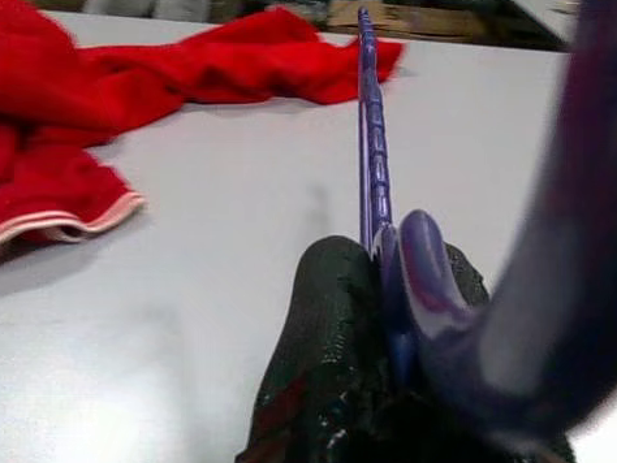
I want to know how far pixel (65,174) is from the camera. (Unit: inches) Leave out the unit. 13.0
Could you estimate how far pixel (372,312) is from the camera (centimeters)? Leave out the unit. 7.1
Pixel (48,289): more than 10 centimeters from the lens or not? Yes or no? yes
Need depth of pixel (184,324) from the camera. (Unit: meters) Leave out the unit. 0.258
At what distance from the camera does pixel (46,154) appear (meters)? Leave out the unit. 0.362
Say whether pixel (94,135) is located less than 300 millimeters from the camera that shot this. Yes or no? no
